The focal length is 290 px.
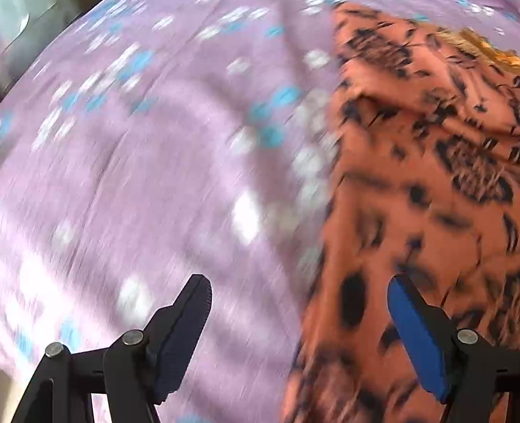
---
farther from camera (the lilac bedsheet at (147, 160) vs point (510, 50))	Point (510, 50)
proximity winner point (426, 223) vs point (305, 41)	Point (426, 223)
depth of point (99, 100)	0.251 m
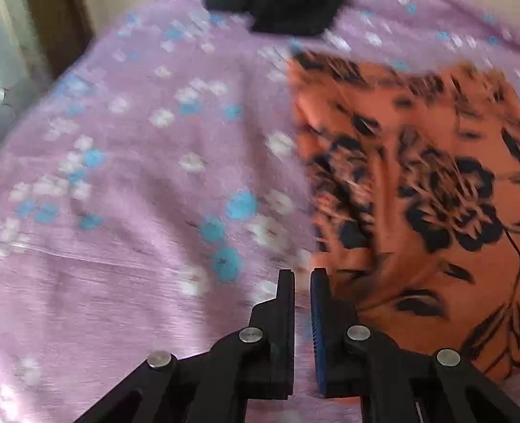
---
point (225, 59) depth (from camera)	0.335 m
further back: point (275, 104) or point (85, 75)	Point (85, 75)
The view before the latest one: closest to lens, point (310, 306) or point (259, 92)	Point (310, 306)
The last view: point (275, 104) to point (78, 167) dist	0.198 m
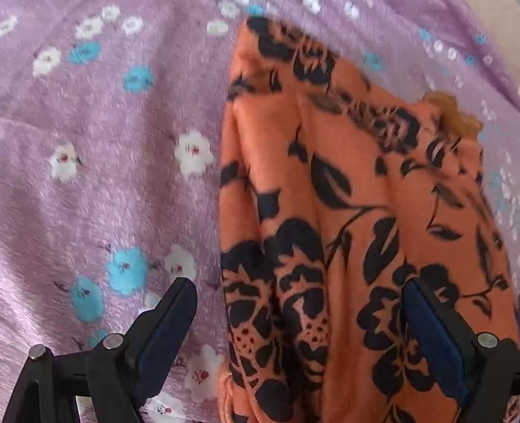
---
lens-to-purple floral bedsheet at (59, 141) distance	0.130 m
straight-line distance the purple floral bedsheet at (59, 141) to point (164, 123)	0.062 m
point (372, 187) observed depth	0.130 m
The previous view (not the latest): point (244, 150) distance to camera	0.223 m
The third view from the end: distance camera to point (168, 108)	0.235 m
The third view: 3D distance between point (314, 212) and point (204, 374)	0.088 m
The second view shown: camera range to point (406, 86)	0.192 m
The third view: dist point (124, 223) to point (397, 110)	0.185 m
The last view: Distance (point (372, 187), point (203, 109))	0.108 m
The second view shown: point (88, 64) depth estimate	0.403 m
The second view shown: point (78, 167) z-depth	0.235 m
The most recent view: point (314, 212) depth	0.117 m
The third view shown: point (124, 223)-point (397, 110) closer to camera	Point (124, 223)
